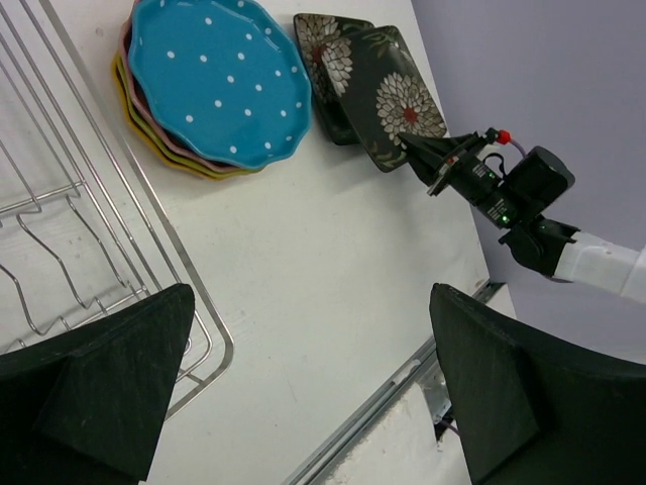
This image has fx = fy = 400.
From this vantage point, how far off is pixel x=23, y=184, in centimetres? around 33.1 centimetres
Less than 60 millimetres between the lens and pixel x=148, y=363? no
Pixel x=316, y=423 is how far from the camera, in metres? around 0.513 metres
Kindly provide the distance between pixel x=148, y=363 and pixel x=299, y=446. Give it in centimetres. around 43.4 centimetres
